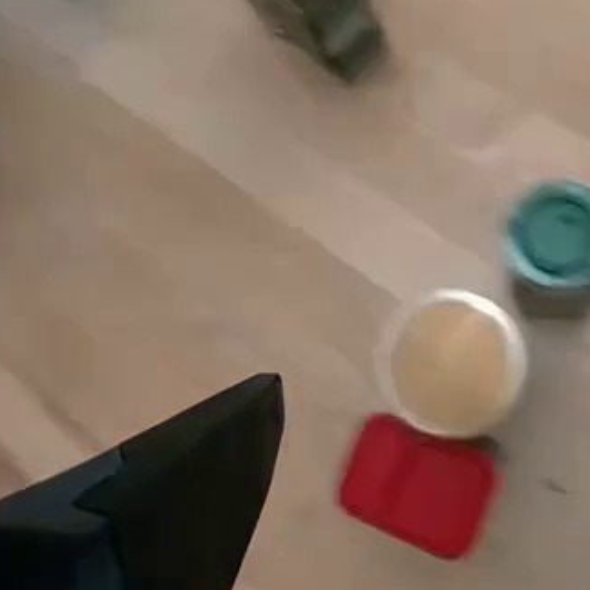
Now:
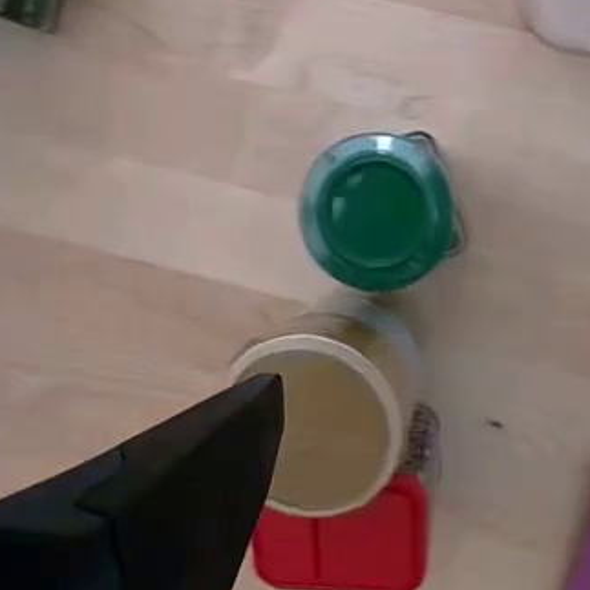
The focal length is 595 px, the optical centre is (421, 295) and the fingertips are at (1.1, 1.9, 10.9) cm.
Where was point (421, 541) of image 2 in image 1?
[480, 513]
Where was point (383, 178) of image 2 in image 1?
[571, 211]
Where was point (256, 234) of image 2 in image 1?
[424, 265]
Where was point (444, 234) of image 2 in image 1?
out of view
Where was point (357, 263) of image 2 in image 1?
[531, 258]
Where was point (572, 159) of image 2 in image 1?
out of view
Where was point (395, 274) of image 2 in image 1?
[552, 275]
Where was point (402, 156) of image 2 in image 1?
out of view
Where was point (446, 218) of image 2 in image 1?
out of view
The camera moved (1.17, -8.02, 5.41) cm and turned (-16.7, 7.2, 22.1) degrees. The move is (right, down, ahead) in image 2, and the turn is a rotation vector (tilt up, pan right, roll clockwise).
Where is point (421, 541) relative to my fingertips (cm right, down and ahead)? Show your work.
In image 1: (480, 513)
Lens distortion: small
Corrected for the turn = (480, 513) rotated by (16.7, -7.2, -22.1) degrees = (446, 312)
Disparity in y = 312 − 541 = -229 px
Pixels from centre = 312 − 295 = 17 px
Depth = (focal length × move down − pixels from centre × move ahead) / disparity = (595 × (-8.02) − 17 × 5.41) / (-229) = (-4771.9 − 91.97) / (-229) = -4863.87 / (-229) = 21.2 cm
Right of the camera = (x − centre x) × depth / focal length = (421 − 421) × 21.2 / 595 = 0.0 cm
Down from the camera = (y − centre y) × depth / focal length = (541 − 295) × 21.2 / 595 = 8.8 cm
From the fingertips = (right, down, depth) − fingertips = (0.0, 8.8, 21.2) − (1.1, 1.9, 10.9) = (-1.1, 6.9, 10.3) cm
Would the fingertips close on that exact spot? no
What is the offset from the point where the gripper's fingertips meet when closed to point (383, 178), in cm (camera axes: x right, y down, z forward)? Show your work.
In image 1: (571, 211)
Lens distortion: small
Corrected for the turn = (571, 211) rotated by (16.7, -7.2, -22.1) degrees = (425, -13)
Disparity in y = -13 − 178 = -191 px
Pixels from centre = -13 − 295 = -308 px
Depth = (focal length × move down − pixels from centre × move ahead) / disparity = (595 × (-8.02) − (-308) × 5.41) / (-191) = (-4771.9 − (-1666.28)) / (-191) = -3105.62 / (-191) = 16.3 cm
Right of the camera = (x − centre x) × depth / focal length = (383 − 421) × 16.3 / 595 = -1.0 cm
Down from the camera = (y − centre y) × depth / focal length = (178 − 295) × 16.3 / 595 = -3.2 cm
From the fingertips = (right, down, depth) − fingertips = (-1.0, -3.2, 16.3) − (1.1, 1.9, 10.9) = (-2.1, -5.1, 5.4) cm
Would the fingertips close on that exact spot? no
